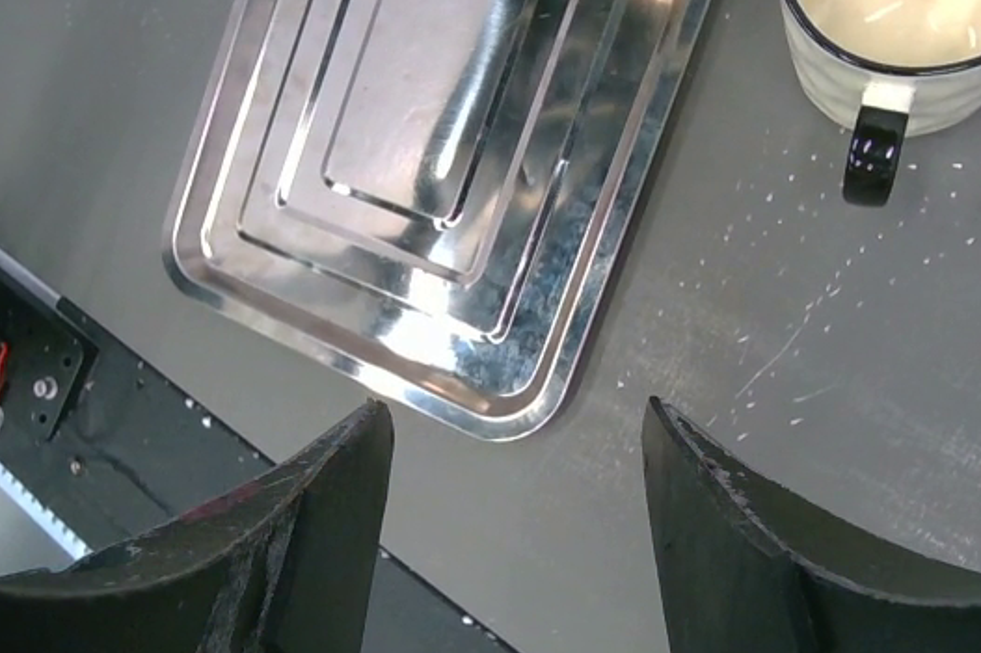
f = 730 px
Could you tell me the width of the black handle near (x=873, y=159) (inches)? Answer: 0.6
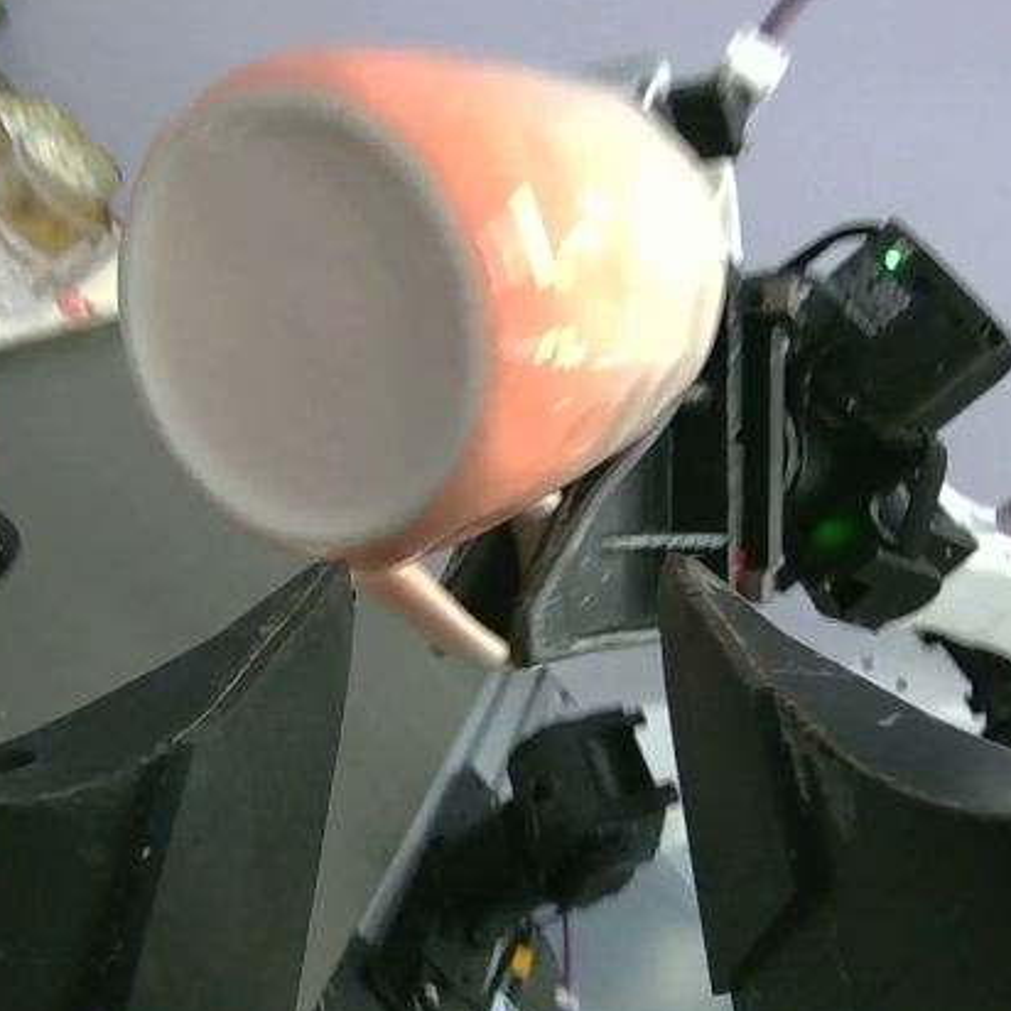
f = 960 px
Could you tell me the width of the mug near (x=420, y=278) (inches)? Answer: 3.5
